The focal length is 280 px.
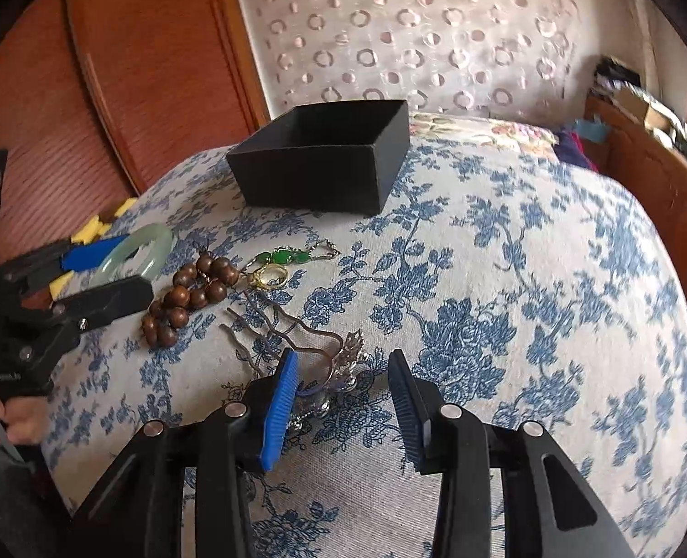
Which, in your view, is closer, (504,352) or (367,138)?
(504,352)

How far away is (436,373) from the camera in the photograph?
0.122 metres

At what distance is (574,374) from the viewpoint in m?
0.102

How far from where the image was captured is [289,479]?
0.325 feet

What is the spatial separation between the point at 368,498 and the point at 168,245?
156 millimetres

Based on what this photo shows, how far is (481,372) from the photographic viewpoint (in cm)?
11.7

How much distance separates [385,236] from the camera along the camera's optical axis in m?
0.188

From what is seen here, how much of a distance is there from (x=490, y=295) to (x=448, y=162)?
162 millimetres

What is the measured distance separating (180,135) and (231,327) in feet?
3.532

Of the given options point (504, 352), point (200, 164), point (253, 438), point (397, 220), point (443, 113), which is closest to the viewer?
point (253, 438)

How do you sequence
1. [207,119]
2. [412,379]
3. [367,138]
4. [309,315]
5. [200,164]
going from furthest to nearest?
[207,119] > [200,164] > [367,138] > [309,315] > [412,379]

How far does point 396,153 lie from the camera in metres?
0.216

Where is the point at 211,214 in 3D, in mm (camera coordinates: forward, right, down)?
(253, -130, -64)

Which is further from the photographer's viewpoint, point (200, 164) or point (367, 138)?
point (200, 164)

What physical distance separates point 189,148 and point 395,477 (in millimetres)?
1210

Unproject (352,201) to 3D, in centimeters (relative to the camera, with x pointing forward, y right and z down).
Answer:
(20.1, 0.7, -5.7)

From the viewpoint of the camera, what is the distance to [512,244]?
0.543 feet

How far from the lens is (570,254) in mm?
151

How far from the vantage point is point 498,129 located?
3.172ft

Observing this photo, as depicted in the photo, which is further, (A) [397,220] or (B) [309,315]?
(A) [397,220]

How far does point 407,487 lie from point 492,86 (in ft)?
7.102

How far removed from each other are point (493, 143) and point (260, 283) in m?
1.100

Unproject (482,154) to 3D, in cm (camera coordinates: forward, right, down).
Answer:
(25.1, 14.7, -13.3)
